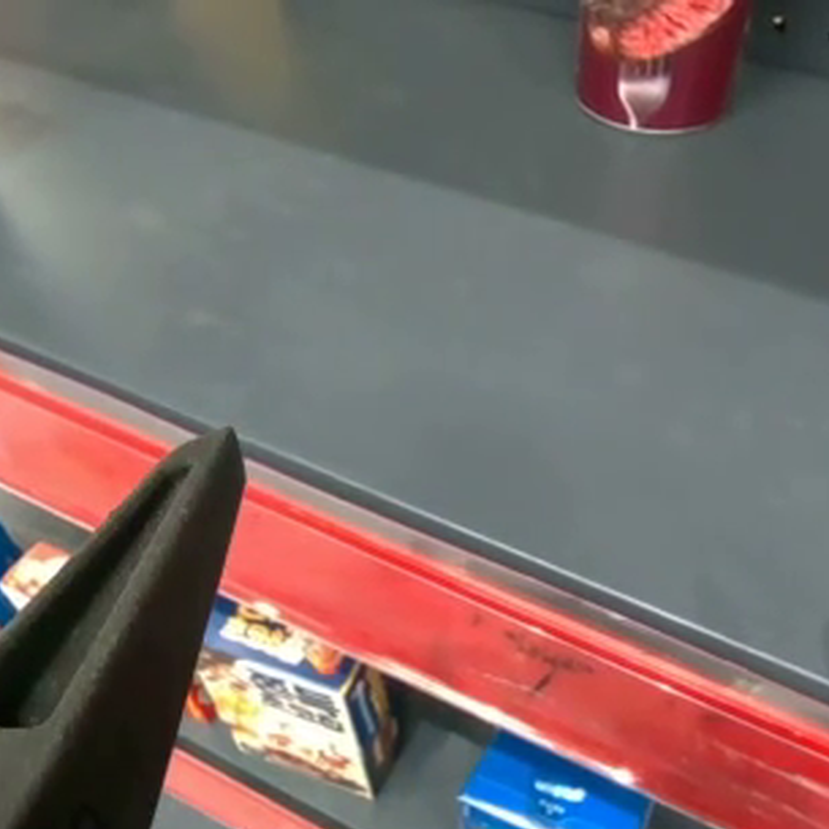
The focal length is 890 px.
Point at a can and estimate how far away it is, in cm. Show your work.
Location: (659, 44)
Opposite edges: (580, 66), (735, 66)
Span in the image = 735 - 580 = 155 px
Real span ≈ 6.7 cm
Depth = focal length * real span / span in the image = 890 * 6.7 / 155 = 38.5 cm
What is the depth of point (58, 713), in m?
0.08
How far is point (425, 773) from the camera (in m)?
0.60
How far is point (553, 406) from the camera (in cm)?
29.2
